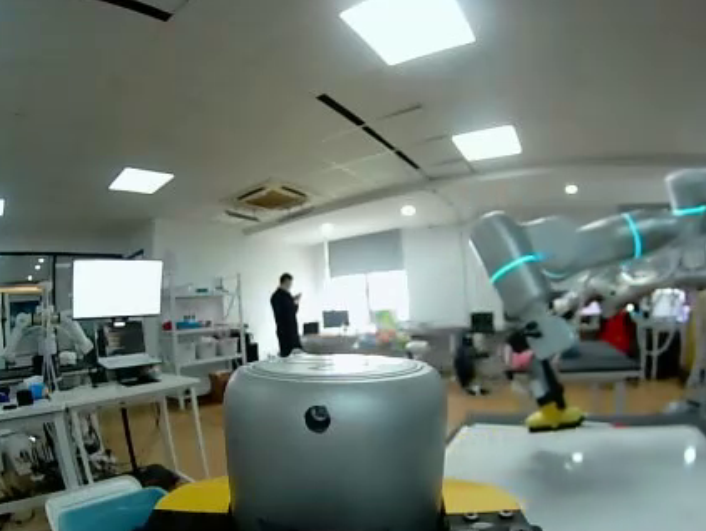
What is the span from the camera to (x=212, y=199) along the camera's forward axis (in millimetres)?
4185

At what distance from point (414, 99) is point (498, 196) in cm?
236.5

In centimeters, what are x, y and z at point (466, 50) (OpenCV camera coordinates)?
(71.7, -141.6, 189.7)

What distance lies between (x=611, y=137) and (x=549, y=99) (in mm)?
1038

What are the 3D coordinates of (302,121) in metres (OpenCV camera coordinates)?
(-0.397, -1.207, 2.738)

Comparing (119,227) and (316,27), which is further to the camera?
(119,227)

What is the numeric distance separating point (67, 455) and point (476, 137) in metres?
3.773

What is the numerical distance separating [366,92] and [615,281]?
203.5cm

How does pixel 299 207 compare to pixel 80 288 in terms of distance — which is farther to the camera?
pixel 299 207

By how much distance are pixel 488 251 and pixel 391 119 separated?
8.236 feet

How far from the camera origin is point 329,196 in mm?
4703

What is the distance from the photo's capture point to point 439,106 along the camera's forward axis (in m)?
2.600

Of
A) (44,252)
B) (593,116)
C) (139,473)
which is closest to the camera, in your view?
(139,473)

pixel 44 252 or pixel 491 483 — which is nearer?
pixel 491 483

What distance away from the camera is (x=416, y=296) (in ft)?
17.161

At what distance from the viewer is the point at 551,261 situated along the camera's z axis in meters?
0.599

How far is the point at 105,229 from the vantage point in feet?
14.562

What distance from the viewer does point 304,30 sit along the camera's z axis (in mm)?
1703

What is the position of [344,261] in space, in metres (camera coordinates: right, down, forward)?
(-0.137, -0.070, 5.876)

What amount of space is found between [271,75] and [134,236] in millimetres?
3920

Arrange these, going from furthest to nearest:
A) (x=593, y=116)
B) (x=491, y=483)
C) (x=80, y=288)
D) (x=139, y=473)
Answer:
(x=593, y=116) > (x=139, y=473) > (x=80, y=288) > (x=491, y=483)

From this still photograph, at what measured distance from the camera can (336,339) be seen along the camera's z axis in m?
5.123

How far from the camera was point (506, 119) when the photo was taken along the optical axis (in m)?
2.739
